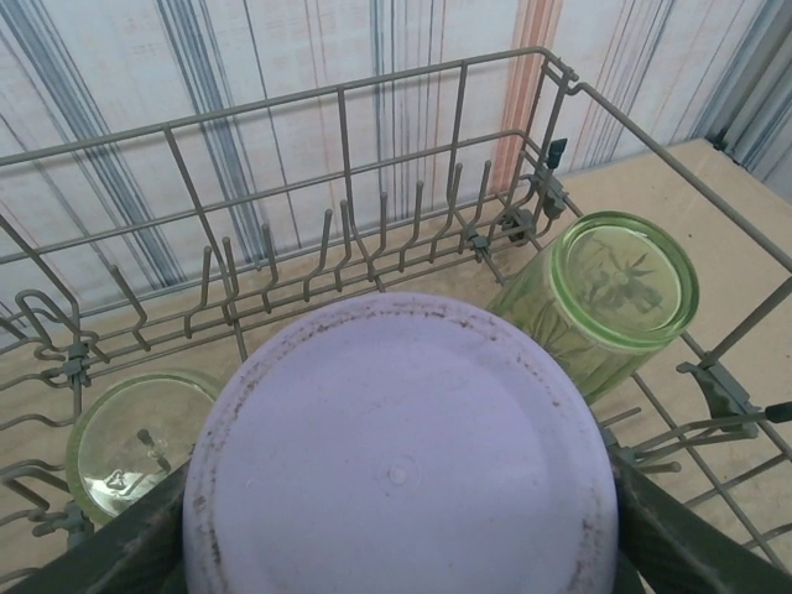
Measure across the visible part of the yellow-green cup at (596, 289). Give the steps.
True size ≈ 5.8 cm
Endpoints: (551, 241), (655, 353)
Apparent size = √((655 − 551)² + (353 − 241)²) = 153 px
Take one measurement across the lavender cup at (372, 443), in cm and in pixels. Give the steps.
True size ≈ 6.0 cm
Endpoints: (197, 443), (602, 443)
Apparent size = 602 − 197 = 405 px
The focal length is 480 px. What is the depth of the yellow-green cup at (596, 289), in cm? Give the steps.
Depth = focal length × true size / apparent size = 480 × 5.8 / 153 = 18.2 cm
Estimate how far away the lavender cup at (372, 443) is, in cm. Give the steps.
Depth = focal length × true size / apparent size = 480 × 6.0 / 405 = 7.1 cm
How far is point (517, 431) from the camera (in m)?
0.07
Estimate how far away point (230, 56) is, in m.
0.33
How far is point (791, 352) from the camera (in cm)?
37.5
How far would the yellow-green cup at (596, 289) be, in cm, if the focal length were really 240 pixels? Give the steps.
Depth = focal length × true size / apparent size = 240 × 5.8 / 153 = 9.1 cm
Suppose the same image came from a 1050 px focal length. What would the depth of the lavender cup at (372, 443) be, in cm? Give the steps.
Depth = focal length × true size / apparent size = 1050 × 6.0 / 405 = 15.6 cm
